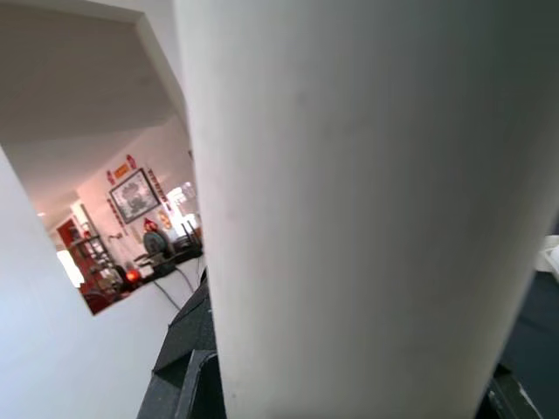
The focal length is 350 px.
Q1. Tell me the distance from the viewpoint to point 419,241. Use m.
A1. 0.05 m

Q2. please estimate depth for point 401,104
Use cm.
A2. 4 cm

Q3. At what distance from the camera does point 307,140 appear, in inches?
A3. 2 in

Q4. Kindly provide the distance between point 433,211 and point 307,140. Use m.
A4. 0.02 m

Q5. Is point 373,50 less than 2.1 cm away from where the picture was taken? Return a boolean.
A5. false

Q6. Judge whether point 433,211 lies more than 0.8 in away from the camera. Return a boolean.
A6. true

